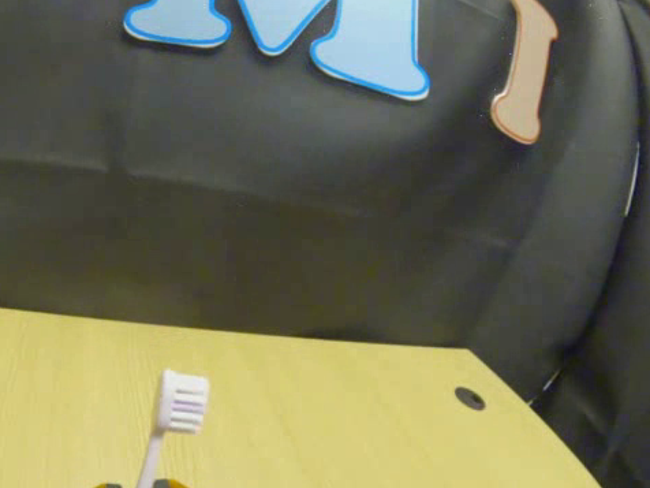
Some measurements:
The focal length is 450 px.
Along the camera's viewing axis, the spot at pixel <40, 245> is 44 centimeters out.
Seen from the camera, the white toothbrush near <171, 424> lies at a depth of 13 centimeters.
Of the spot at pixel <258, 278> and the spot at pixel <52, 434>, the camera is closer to the spot at pixel <52, 434>.
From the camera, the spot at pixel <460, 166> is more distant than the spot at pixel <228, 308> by 10 centimeters.
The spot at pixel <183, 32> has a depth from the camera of 44 centimeters.
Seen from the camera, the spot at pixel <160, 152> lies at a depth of 47 centimeters.
